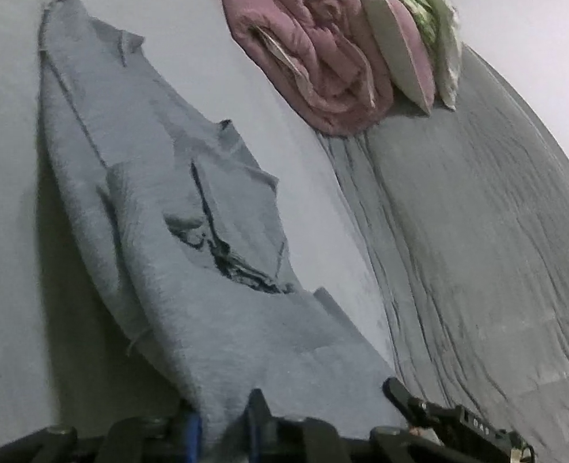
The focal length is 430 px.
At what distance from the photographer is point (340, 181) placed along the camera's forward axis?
1096mm

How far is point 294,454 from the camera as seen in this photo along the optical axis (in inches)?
3.75

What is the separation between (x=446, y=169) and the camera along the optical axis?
1073 mm

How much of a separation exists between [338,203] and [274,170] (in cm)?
35.1

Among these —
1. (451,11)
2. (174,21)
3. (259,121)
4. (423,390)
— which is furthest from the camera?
(451,11)

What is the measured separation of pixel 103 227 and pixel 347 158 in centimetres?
102.4

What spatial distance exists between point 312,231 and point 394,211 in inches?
17.55

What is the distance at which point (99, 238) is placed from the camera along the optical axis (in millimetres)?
180

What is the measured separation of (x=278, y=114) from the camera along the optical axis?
84.6cm

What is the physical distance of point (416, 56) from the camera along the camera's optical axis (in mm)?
1008

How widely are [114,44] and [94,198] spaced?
20.4 cm

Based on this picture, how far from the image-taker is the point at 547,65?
1241 mm

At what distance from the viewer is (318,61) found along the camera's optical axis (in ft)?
3.280

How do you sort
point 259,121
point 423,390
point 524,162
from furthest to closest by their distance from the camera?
point 524,162 > point 423,390 > point 259,121

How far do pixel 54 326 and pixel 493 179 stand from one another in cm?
109.8

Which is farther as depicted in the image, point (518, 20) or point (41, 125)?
point (518, 20)

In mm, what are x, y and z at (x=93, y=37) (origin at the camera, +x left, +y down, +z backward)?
(149, -167, -305)

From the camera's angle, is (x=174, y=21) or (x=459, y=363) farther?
(x=459, y=363)

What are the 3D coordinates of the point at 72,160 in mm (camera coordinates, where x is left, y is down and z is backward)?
(111, -42, -209)

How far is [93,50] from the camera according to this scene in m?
0.295

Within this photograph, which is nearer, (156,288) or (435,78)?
(156,288)

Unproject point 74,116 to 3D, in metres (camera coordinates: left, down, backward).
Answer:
(0.125, -0.075, -0.234)

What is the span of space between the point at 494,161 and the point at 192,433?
1162 mm
